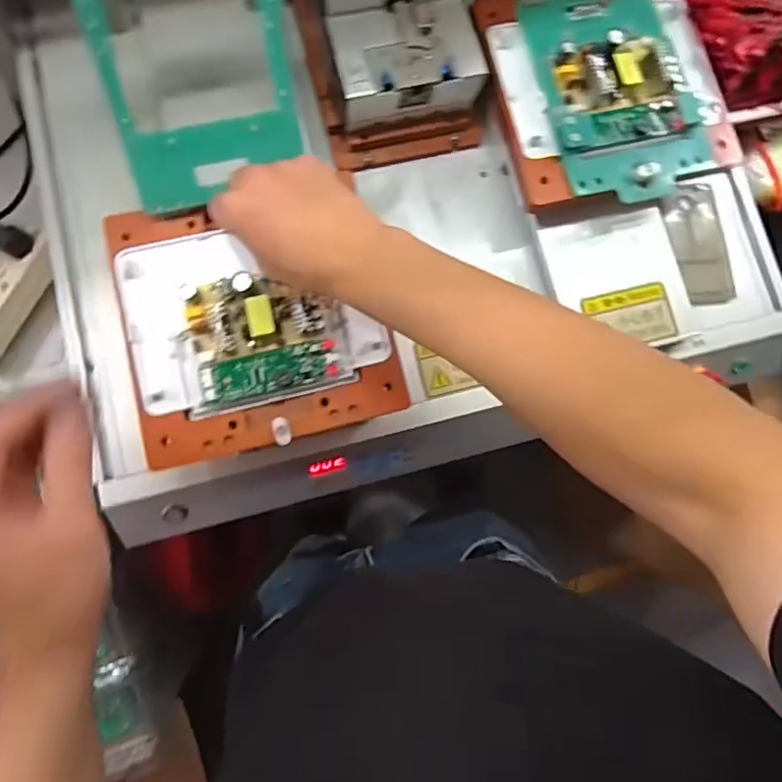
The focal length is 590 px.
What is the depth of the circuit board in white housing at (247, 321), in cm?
43.2
